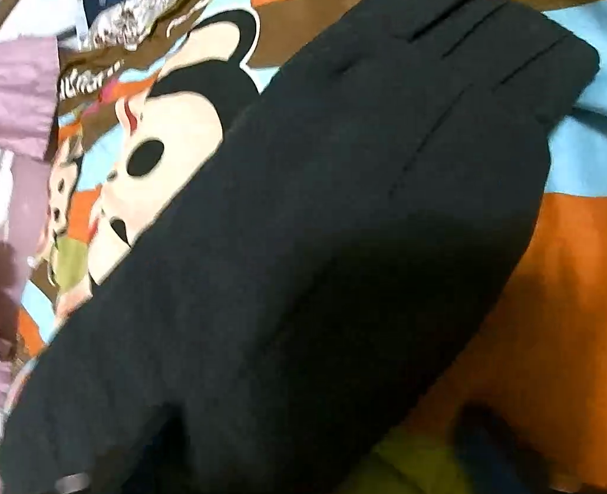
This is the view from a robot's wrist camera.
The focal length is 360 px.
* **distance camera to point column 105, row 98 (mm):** 528
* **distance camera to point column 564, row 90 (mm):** 85
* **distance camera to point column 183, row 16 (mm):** 443
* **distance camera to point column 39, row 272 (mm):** 688
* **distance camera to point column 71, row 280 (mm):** 398
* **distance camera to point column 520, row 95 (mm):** 92
